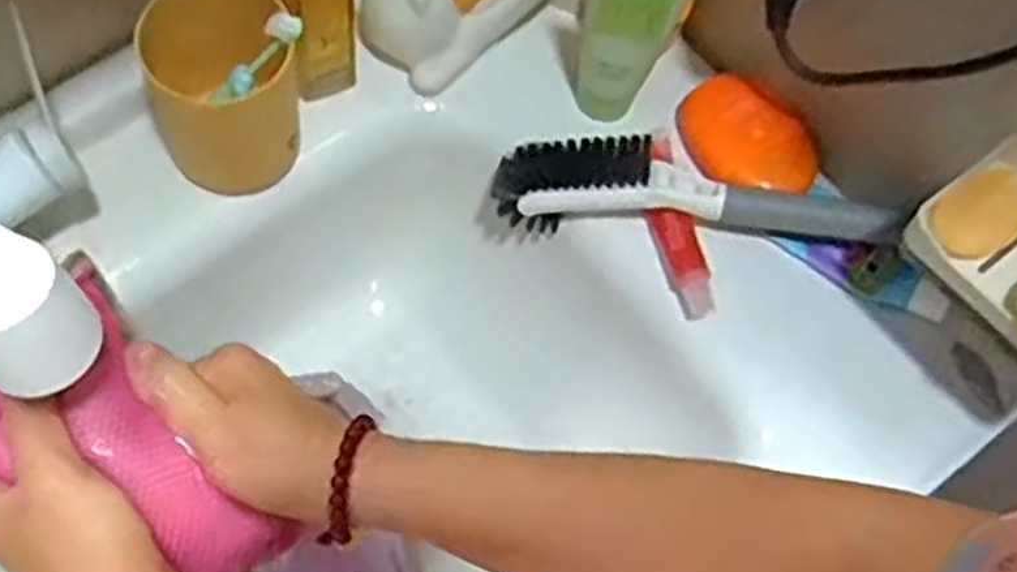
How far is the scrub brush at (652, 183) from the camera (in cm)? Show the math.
Opposite edges: (491, 202), (904, 215)
Real span across the view ≈ 24.5 cm
Apparent span = √((904 - 491)² + (215 - 202)²) = 413 px
Focal length ≈ 1030 px
Depth = focal length · real span / apparent span = 1030 · 24.5 / 413 = 61.1 cm
